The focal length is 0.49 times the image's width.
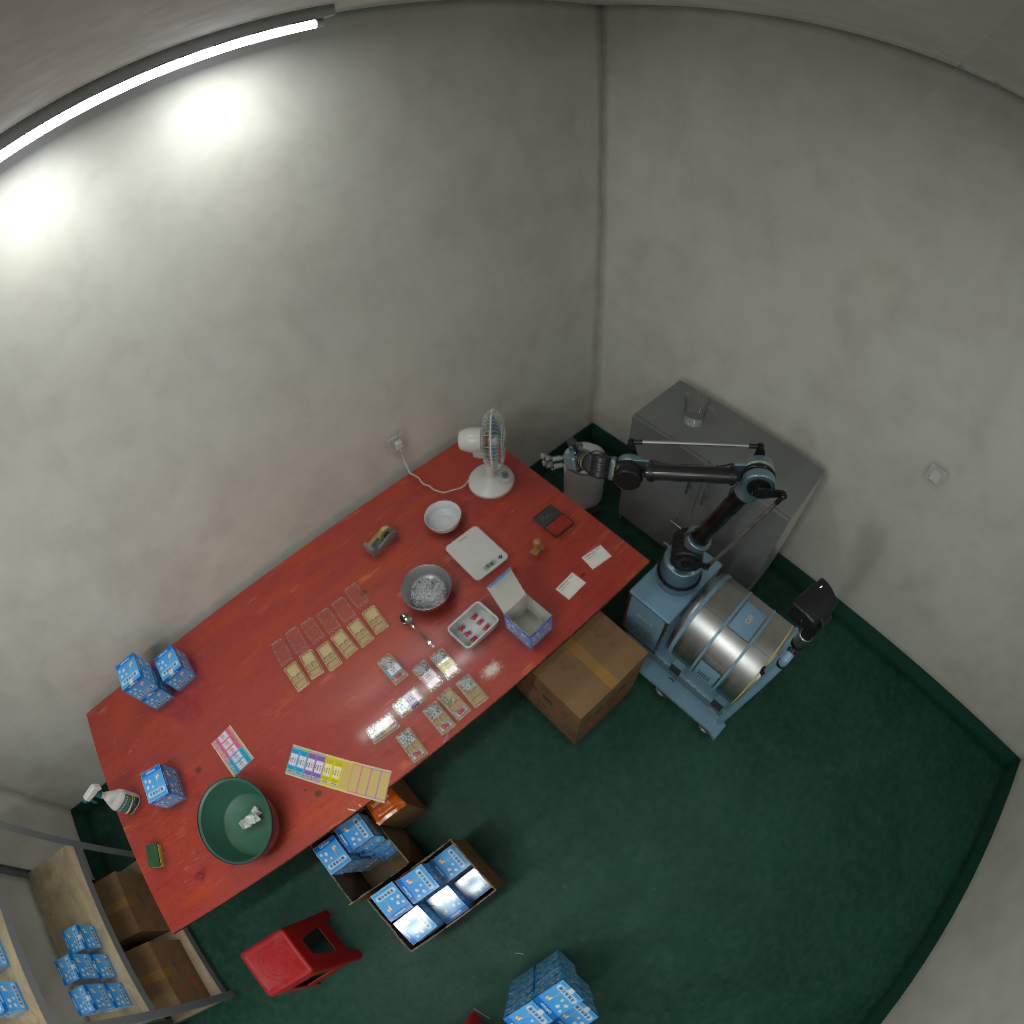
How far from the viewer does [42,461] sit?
1.113 m

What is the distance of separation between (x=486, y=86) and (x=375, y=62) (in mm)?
470

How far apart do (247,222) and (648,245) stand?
5.828 ft

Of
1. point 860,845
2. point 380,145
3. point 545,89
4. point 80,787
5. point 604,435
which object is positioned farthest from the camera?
point 604,435

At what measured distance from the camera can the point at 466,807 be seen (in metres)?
2.082

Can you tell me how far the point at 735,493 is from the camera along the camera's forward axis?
1.564 metres

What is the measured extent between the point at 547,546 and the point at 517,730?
96.5 centimetres

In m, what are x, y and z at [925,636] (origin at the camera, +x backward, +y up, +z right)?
(-1.987, -0.660, 2.193)

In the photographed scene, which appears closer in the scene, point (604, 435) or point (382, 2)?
point (382, 2)

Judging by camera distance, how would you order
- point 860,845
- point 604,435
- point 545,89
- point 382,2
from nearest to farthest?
point 382,2 → point 545,89 → point 860,845 → point 604,435

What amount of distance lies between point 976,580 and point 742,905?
183.7 centimetres

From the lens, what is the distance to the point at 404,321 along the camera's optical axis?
1884mm

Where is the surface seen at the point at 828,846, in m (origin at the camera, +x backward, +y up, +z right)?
(-1.741, -1.637, 1.549)

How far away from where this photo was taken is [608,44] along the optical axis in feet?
4.893

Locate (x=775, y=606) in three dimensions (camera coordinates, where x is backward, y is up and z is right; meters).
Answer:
(-2.586, -0.541, 1.509)

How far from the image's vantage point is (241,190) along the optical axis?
1.140 metres

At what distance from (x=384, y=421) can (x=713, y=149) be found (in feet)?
6.001

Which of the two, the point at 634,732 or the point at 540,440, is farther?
the point at 540,440

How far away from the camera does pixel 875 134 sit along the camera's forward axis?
103.3 centimetres

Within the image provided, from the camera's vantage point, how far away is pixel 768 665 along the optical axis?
167.9cm

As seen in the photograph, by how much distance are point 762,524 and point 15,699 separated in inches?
136.54

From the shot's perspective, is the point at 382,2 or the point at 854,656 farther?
the point at 854,656

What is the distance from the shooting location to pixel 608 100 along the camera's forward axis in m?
1.716
